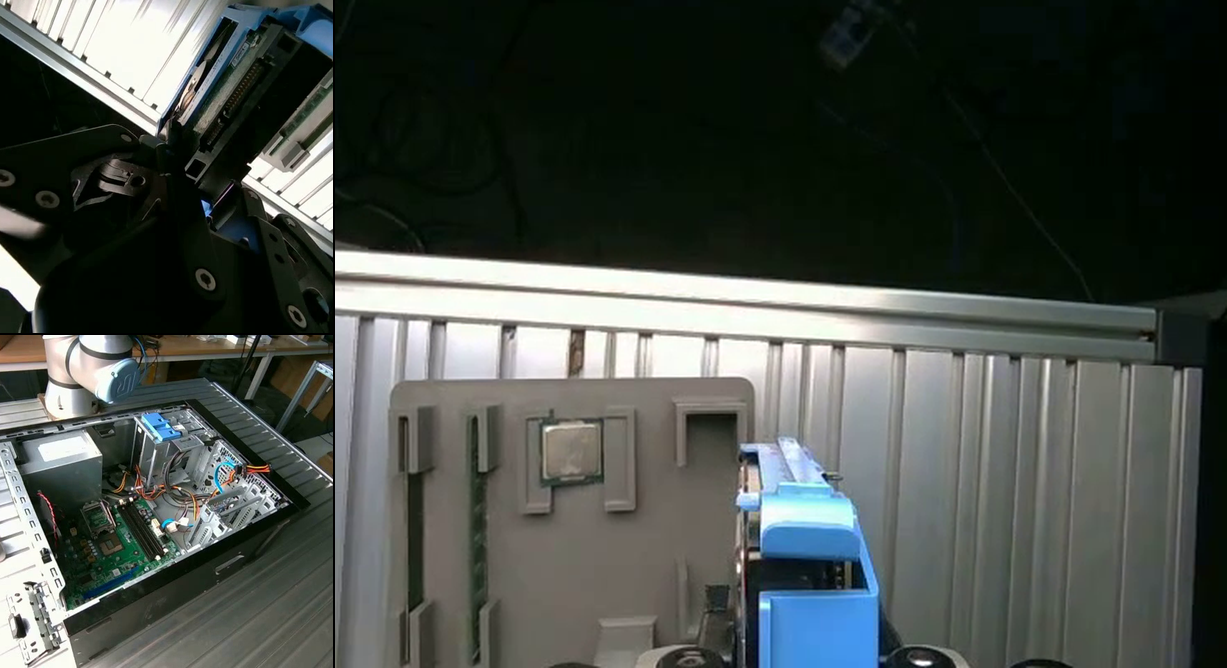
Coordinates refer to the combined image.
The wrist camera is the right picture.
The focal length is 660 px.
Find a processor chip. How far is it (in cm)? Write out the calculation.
Position in the image: (570, 449)
Endpoints: (571, 421), (571, 483)
Size in the image = 483 − 421 = 62 px
True size ≈ 3.5 cm
Distance = focal length × true size / size in the image = 660 × 3.5 / 62 = 37.3 cm
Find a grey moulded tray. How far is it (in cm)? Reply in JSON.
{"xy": [566, 618], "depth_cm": 37.8}
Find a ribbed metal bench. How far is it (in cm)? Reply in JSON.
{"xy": [983, 454], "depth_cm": 42.3}
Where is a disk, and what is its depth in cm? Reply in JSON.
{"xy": [814, 618], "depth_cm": 11.1}
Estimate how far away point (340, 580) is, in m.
0.369
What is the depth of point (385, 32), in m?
1.164
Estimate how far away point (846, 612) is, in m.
0.111
